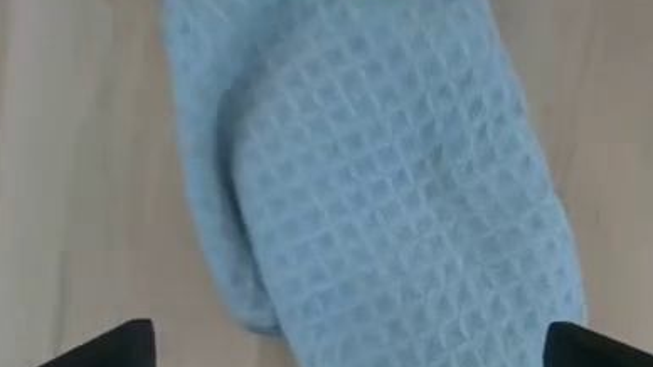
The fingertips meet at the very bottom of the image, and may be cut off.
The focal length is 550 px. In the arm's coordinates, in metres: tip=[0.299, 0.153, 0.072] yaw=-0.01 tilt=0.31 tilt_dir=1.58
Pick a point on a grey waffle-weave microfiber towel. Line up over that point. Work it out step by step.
Grey waffle-weave microfiber towel: at (384, 226)
Going straight down, the gripper lands at: (346, 309)
Error right in the picture: about 0.012 m
Error up in the picture: about 0.026 m
Picture right, in the arm's axes = (cos(yaw), sin(yaw)) = (cos(-0.01), sin(-0.01)) = (1.000, -0.010)
Picture up, in the arm's axes = (-sin(yaw), cos(yaw)) = (0.010, 1.000)
Move = error right * picture right + error up * picture up = 0.012 * (1.000, -0.010) + 0.026 * (0.010, 1.000) = (0.012, 0.026) m
Target = tip + move = (0.299, 0.153) + (0.012, 0.026) = (0.311, 0.179) m
Length of the move = sqrt(0.012^2 + 0.026^2) = 0.029 m
Already lined up (within 0.02 m)? 0.029 >= 0.02, so no
